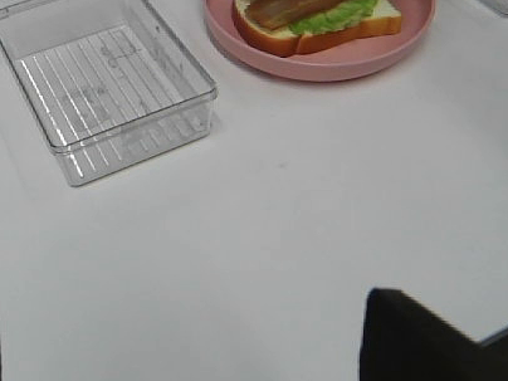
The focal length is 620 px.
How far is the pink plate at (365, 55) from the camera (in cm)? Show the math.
Real size: about 20.3 cm
Edge pixels: (205, 6), (434, 6)
Size in pixels = 434 - 205 = 229 px
Distance = focal length * real size / size in pixels = 620 * 20.3 / 229 = 55.0 cm
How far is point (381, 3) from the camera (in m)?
0.559
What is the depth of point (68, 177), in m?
0.472
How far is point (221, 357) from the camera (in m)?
0.377
